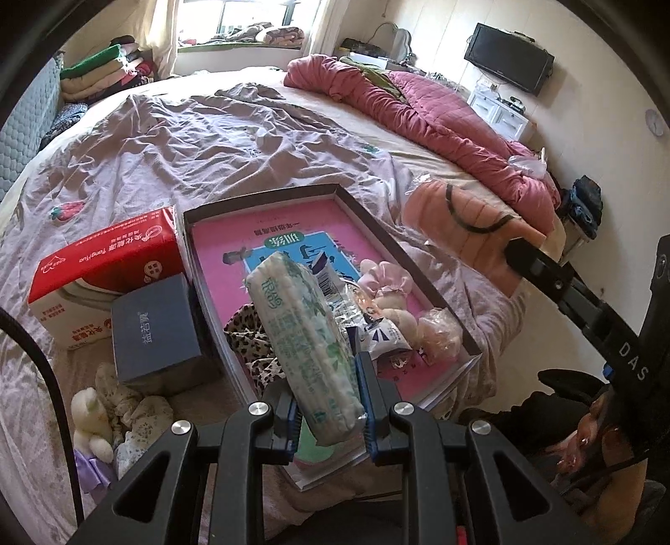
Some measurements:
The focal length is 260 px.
How far does the camera sit from the surface at <515, 167>? Use centimetres.
roughly 63.2 cm
how much behind the surface at <419, 419> is the surface at <152, 110>
Use centimetres.
roughly 34.8 cm
Could you estimate how far the surface at <473, 391> is from the camera? Use centimetres.
roughly 28.2 cm
depth of the surface at <478, 386>
Use centimetres.
roughly 28.7 cm
Let me know the depth of the surface at <462, 235>. Use centimetres.
roughly 13.9 cm
